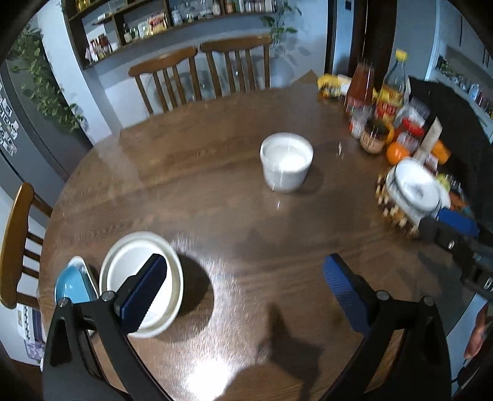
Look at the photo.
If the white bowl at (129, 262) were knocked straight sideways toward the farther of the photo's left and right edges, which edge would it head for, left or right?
Right.
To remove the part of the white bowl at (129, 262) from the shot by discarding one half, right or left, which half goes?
Left.
